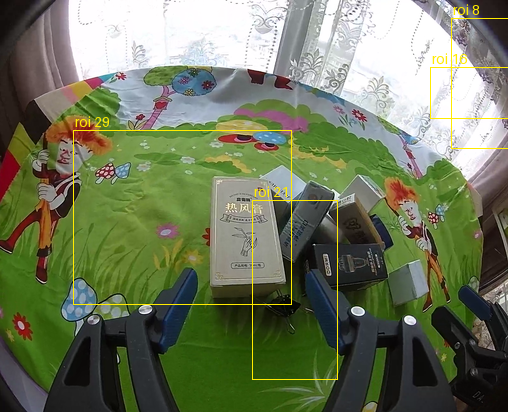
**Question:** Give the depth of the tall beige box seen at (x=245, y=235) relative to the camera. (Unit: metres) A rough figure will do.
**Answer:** 0.14 metres

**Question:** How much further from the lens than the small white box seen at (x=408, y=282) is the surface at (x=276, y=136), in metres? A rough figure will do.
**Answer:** 0.16 metres

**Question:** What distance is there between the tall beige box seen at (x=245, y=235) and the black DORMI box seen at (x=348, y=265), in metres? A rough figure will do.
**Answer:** 0.09 metres

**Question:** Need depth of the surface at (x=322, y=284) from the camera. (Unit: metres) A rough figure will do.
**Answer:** 0.09 metres

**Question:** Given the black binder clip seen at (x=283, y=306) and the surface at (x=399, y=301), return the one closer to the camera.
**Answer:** the black binder clip seen at (x=283, y=306)

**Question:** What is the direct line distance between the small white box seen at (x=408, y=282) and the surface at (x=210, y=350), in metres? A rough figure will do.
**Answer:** 0.22 metres

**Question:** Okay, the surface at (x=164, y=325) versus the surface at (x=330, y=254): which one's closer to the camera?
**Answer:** the surface at (x=164, y=325)

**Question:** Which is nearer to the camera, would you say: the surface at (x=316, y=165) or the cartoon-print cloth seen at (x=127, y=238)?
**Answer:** the cartoon-print cloth seen at (x=127, y=238)

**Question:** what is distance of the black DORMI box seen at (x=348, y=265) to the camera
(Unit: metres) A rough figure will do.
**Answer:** 0.15 metres

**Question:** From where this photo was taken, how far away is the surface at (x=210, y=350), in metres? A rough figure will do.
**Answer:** 0.14 metres

